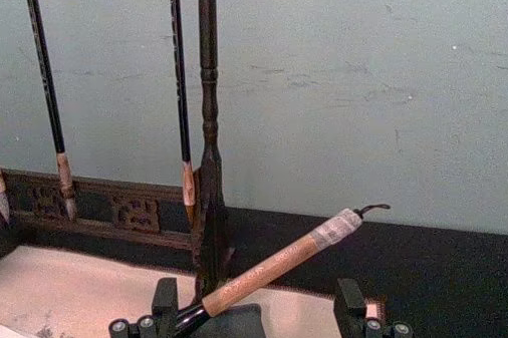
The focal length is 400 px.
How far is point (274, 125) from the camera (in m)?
0.483
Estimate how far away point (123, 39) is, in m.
0.496
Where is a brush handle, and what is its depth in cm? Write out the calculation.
Location: (346, 221)
Edge pixels: (206, 310), (359, 214)
Size in pixels = √((359 − 206)² + (310 − 214)²) = 181 px
Real size ≈ 11.3 cm
Distance from the camera = focal length × real size / size in pixels = 400 × 11.3 / 181 = 25.0 cm
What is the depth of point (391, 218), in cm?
48.4
